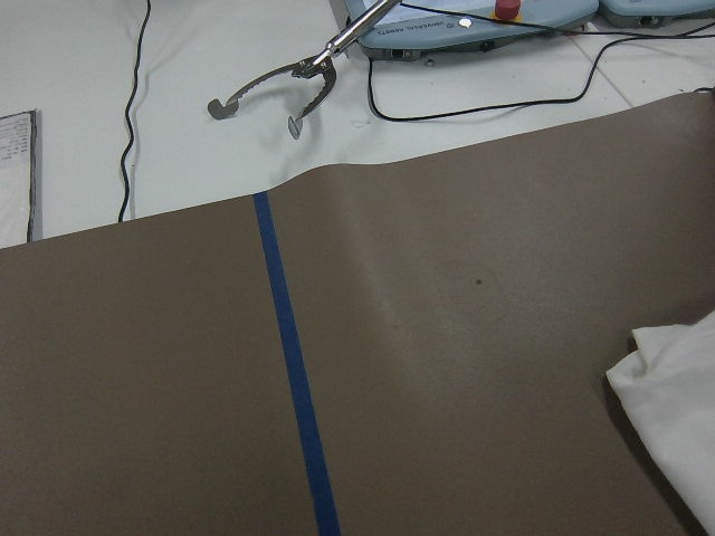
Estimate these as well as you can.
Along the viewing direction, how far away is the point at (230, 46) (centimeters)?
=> 66.8 cm
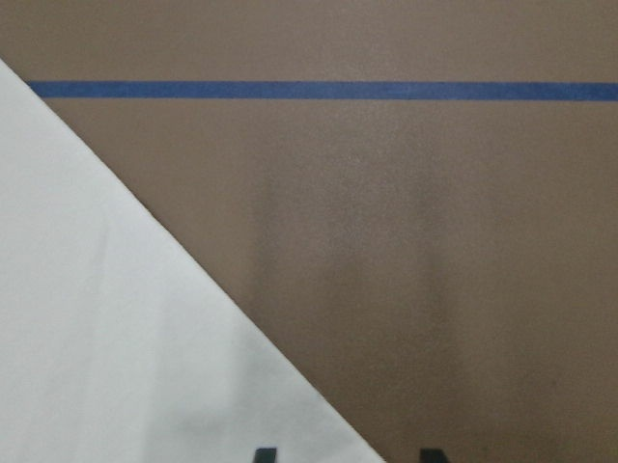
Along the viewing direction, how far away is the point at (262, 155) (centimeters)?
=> 20.2 cm
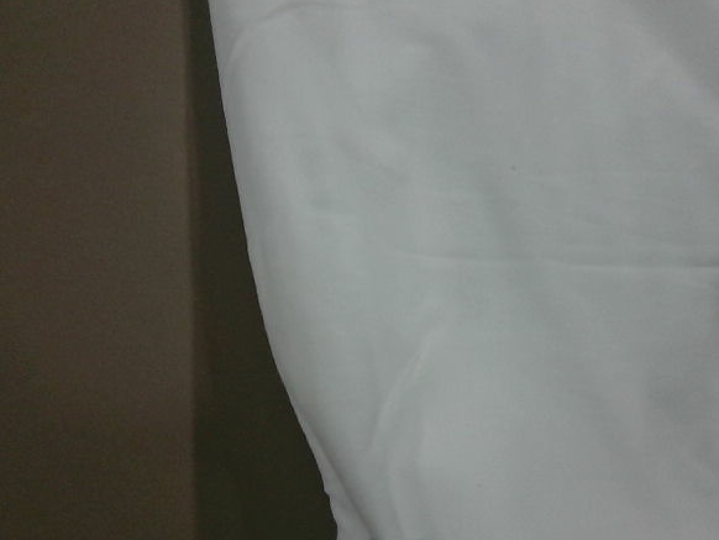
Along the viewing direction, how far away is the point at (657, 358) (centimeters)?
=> 23.0 cm
